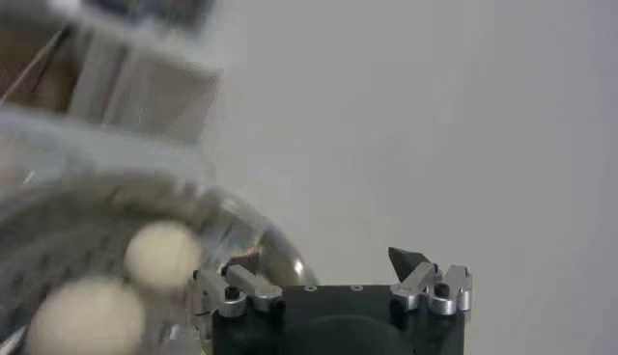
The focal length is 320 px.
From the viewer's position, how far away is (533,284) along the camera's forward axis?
34.3 cm

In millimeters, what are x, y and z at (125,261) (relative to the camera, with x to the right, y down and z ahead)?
(-200, 84, 339)

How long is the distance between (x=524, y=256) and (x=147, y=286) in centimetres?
41.3

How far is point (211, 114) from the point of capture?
2.861 ft

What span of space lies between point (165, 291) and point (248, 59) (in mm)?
629

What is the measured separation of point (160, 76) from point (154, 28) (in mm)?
366

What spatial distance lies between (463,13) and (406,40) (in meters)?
0.088

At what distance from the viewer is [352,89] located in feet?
1.856

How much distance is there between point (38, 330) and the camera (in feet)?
0.816

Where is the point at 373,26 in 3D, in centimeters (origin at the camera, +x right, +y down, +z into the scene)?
(10.9, -27.5, 55.5)

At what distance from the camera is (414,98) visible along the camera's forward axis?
1.589 ft

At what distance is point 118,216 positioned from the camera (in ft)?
1.168

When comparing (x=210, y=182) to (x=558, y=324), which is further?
(x=210, y=182)

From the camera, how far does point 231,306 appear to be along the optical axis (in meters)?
0.139

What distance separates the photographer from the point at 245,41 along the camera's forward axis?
32.04 inches

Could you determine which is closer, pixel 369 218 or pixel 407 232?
pixel 407 232

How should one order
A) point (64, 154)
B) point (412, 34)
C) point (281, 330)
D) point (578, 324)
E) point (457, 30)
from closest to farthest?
point (281, 330) < point (578, 324) < point (457, 30) < point (412, 34) < point (64, 154)

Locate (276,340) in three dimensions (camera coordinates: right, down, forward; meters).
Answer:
(-0.014, 0.063, 0.128)

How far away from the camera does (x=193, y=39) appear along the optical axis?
2.689 feet

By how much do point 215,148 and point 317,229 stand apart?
15.97 inches

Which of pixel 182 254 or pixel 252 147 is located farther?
pixel 252 147

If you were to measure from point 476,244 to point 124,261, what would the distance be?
16.20 inches

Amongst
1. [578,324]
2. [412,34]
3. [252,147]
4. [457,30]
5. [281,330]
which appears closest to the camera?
[281,330]
